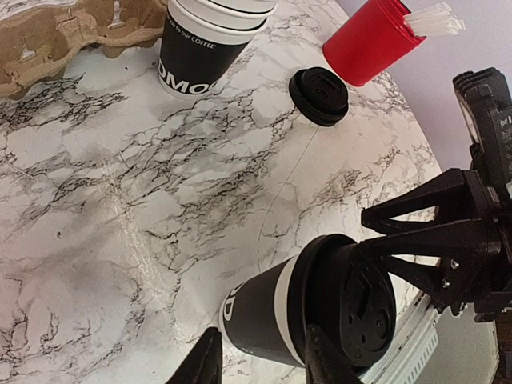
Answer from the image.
Vertical direction in the photo, the red cup to the black lid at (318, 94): down.
Best lateral move for the gripper to line up with the red cup: right.
Best lateral move for the gripper to line up with the black lid: right.
